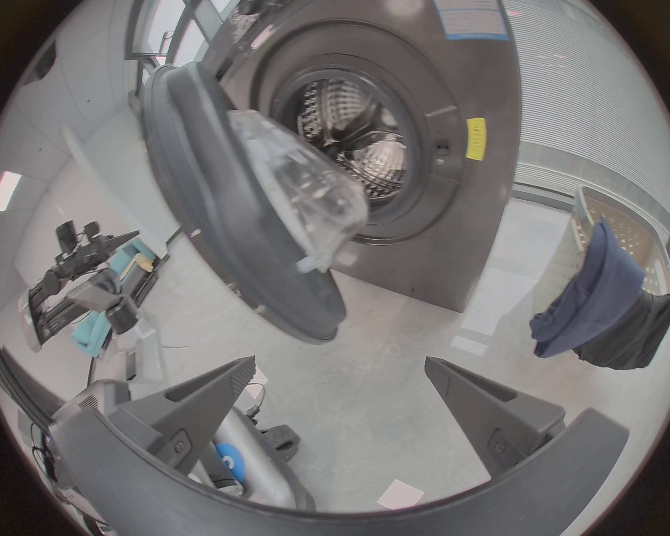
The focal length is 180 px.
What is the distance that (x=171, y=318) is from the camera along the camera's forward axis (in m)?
1.07

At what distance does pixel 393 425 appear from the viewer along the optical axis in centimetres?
36.3

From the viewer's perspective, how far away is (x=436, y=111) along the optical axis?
0.16m

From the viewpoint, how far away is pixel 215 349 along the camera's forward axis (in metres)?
0.74

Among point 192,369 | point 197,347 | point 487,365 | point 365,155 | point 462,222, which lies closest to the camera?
point 462,222

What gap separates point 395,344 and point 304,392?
0.32 meters

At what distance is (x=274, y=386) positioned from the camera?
538 millimetres

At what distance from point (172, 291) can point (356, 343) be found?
1.80m

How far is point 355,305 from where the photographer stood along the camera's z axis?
25.07 inches

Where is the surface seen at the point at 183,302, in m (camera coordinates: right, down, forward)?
(-1.180, 0.267, 1.138)

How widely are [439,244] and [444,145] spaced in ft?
0.62

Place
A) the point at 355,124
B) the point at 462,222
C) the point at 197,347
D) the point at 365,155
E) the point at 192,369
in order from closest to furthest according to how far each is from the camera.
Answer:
the point at 462,222
the point at 355,124
the point at 365,155
the point at 192,369
the point at 197,347

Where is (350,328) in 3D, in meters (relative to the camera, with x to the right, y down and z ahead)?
(0.050, 0.202, 0.588)

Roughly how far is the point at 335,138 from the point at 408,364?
2.560ft

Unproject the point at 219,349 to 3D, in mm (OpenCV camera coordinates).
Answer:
(-553, 387, 730)

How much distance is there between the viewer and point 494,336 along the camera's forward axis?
39.2 cm

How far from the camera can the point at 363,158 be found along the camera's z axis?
579mm

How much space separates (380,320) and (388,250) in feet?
0.82

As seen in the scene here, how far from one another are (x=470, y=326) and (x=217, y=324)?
1.10m

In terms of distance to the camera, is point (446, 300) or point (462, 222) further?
point (446, 300)

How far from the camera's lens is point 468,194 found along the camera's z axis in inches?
8.67

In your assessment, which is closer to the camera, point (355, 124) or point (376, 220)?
point (376, 220)
